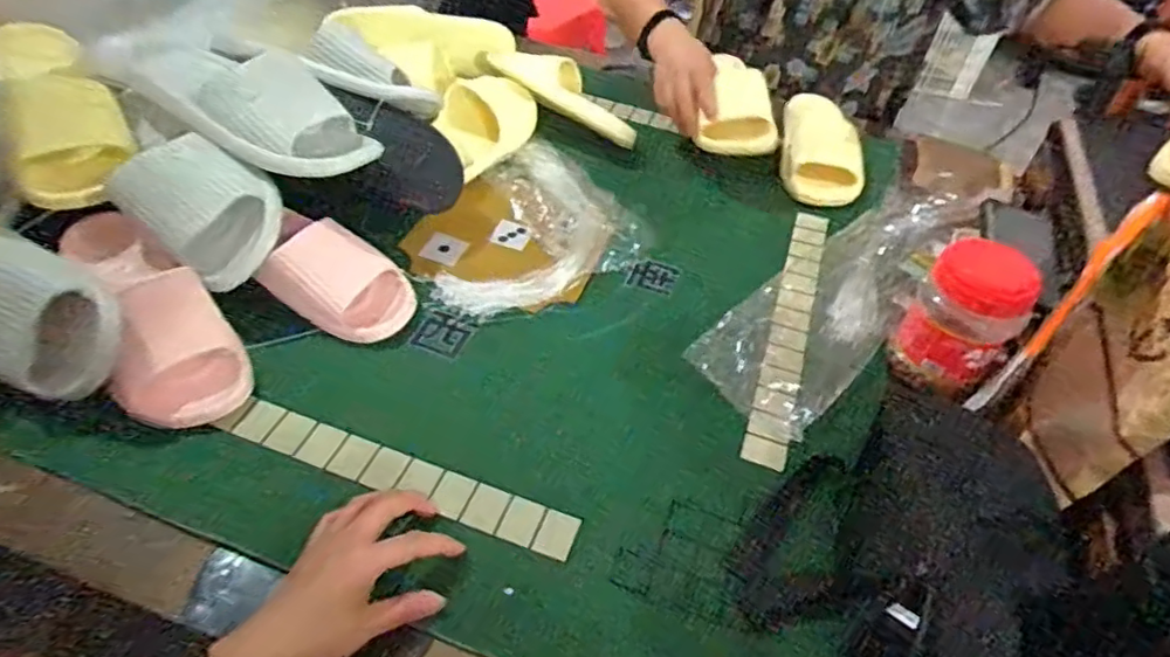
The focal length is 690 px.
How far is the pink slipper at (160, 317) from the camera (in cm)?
61.0
